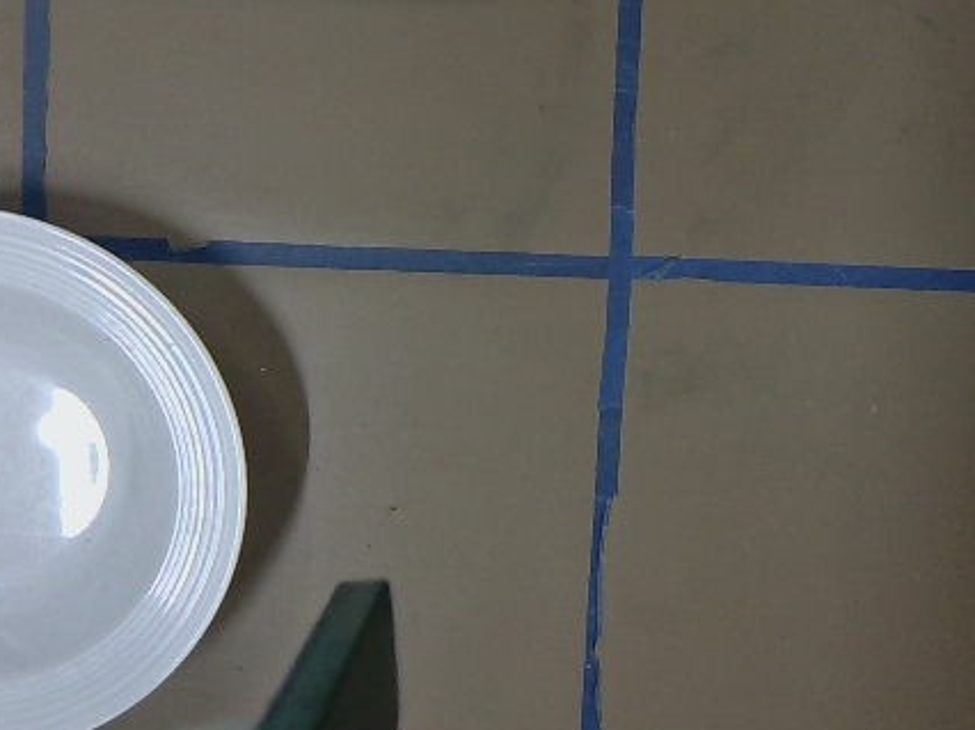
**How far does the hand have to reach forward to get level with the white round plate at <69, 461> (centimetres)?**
27.6 centimetres

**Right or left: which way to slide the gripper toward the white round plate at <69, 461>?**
left

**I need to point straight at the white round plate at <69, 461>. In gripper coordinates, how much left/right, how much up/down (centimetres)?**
24.8 centimetres left, 7.6 centimetres down

